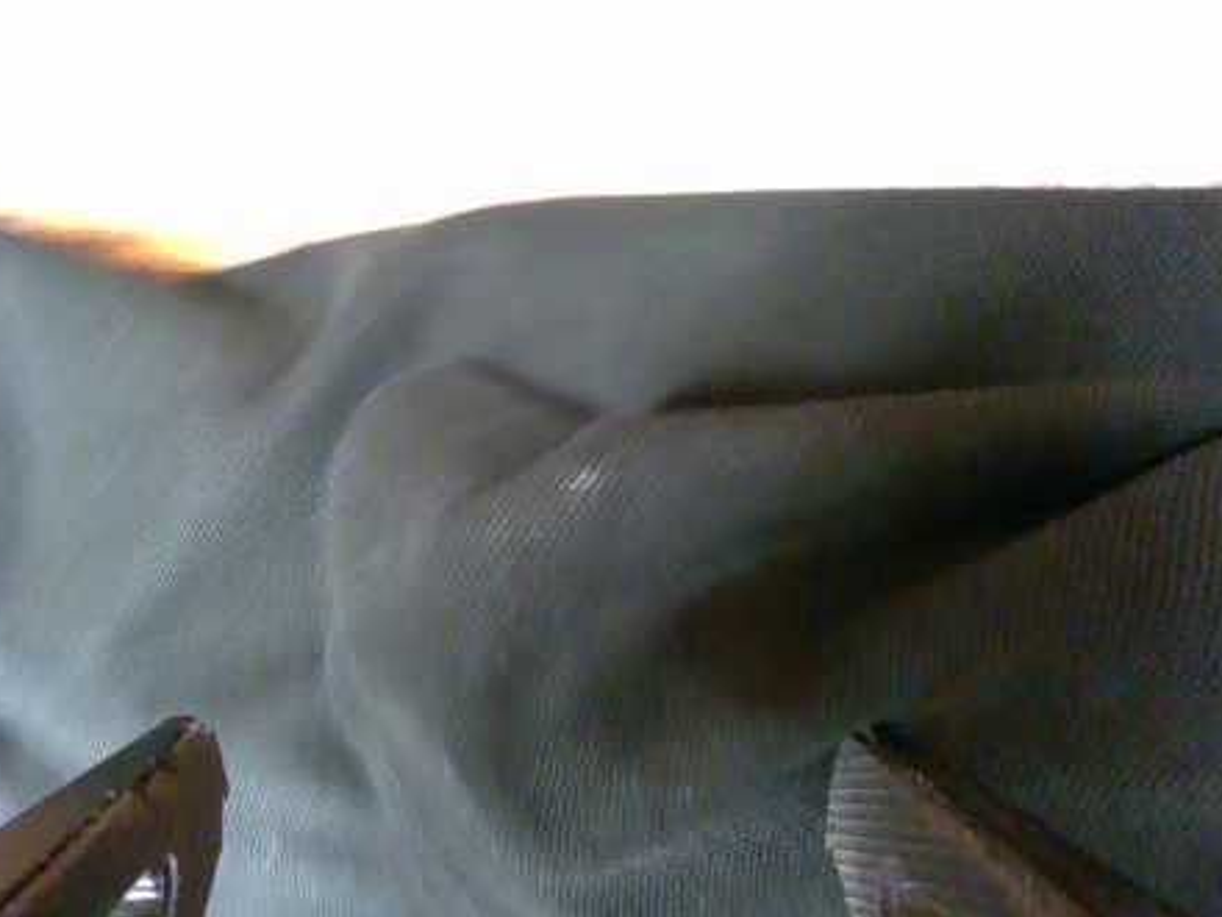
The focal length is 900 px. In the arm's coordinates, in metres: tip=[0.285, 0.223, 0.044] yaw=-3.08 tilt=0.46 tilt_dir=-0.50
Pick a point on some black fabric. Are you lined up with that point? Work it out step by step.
Black fabric: pixel (562, 498)
Spot straight below the gripper: (549, 735)
Error right in the picture: about -0.001 m
Error up in the picture: about 0.025 m
Picture right, in the arm's axes = (cos(yaw), sin(yaw)) = (cos(-3.08), sin(-3.08)) = (-0.998, -0.062)
Picture up, in the arm's axes = (-sin(yaw), cos(yaw)) = (0.062, -0.998)
Move = error right * picture right + error up * picture up = -0.001 * (-0.998, -0.062) + 0.025 * (0.062, -0.998) = (0.003, -0.025) m
Goal = tip + move = (0.285, 0.223) + (0.003, -0.025) = (0.288, 0.198) m
Distance to move = sqrt(0.003^2 + (-0.025)^2) = 0.025 m
Lined up (within 0.02 m)? 0.025 >= 0.02, so no
